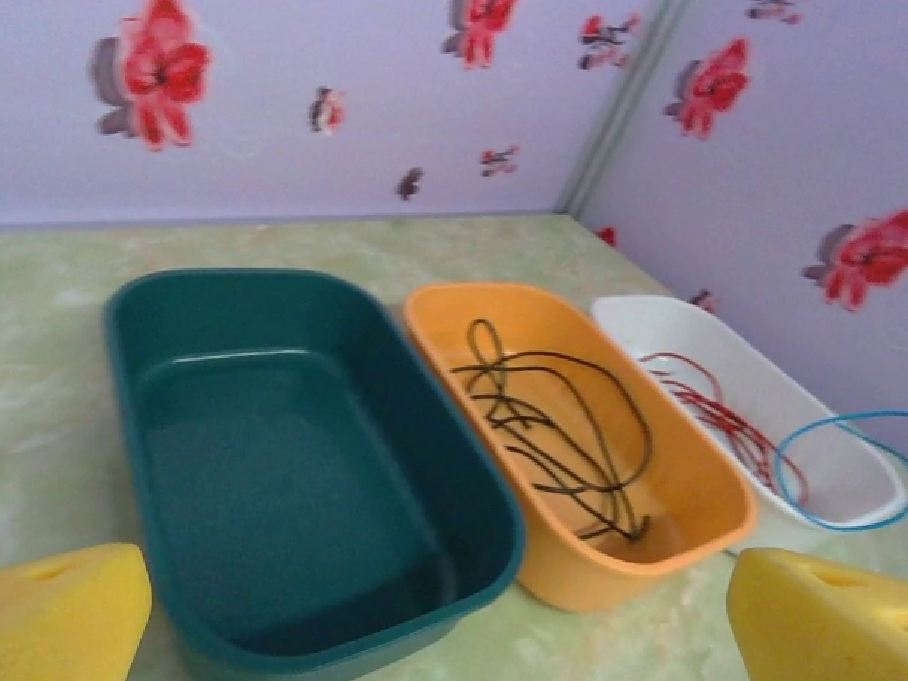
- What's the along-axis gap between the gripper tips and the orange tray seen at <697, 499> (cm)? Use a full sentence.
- Measured along the approach axis, the fingertips are short of the orange tray seen at <697, 499> by 22.1 centimetres.
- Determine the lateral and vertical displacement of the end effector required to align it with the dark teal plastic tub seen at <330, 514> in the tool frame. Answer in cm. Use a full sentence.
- To line the gripper up with the dark teal plastic tub seen at <330, 514> in its own frame, it should move 6.0 centimetres to the left and 16.0 centimetres down.
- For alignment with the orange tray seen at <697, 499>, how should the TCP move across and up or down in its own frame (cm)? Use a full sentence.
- The alignment correction needed for the orange tray seen at <697, 499> in gripper coordinates is 16.8 centimetres to the right and 19.5 centimetres down.
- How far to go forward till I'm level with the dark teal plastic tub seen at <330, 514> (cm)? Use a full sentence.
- The approach-axis offset between the TCP and the dark teal plastic tub seen at <330, 514> is 16.9 centimetres.
